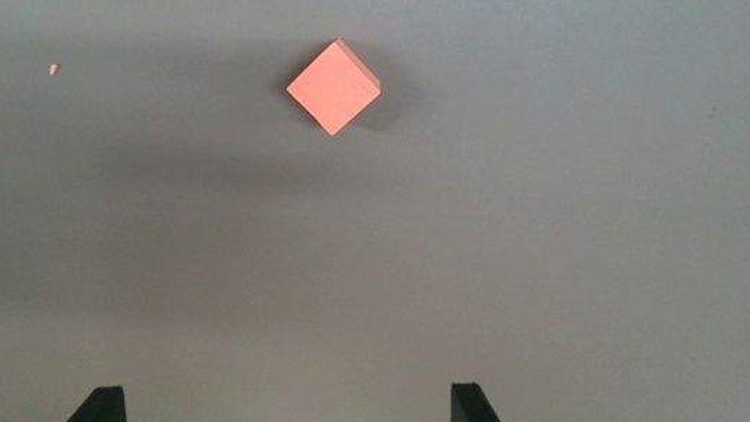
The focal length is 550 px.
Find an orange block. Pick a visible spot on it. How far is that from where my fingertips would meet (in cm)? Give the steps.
Where the fingertips would meet: at (289, 392), depth ~ 16.4 cm
Orange block: at (337, 86), depth ~ 48.4 cm
Ahead = object depth - fingertip depth = 48.4 - 16.4 = 32.0 cm
Right of the fingertips ~ 2.1 cm
Down from the fingertips ~ -15.2 cm
Straight-line distance = sqrt(ahead**2 + right**2 + down**2) = sqrt(32.0**2 + 2.1**2 + (-15.2)**2) = 35.5 cm
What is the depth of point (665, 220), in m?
0.566
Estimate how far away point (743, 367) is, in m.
0.616
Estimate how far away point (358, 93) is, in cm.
48.4
